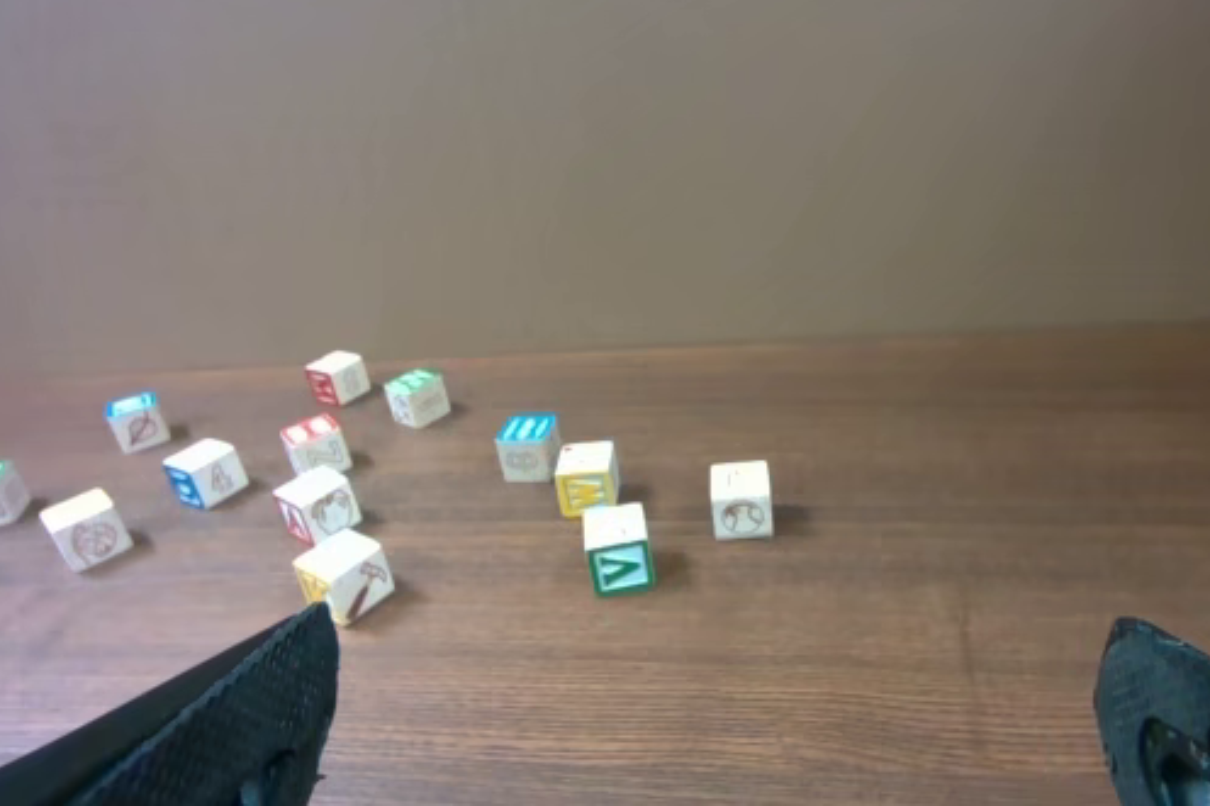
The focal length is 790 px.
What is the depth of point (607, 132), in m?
0.570
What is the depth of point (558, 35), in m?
0.543
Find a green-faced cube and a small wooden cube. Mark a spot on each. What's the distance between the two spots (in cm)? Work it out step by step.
Green-faced cube: at (619, 558), depth ≈ 37.1 cm
Small wooden cube: at (344, 571), depth ≈ 36.7 cm
Gap across the image ≈ 12.8 cm
Depth gap = 37.1 - 36.7 = 0.4 cm
Total distance = √(gap across the image² + depth gap²) = √(12.8² + 0.4²) = 12.8 cm
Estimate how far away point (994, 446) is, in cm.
46.2
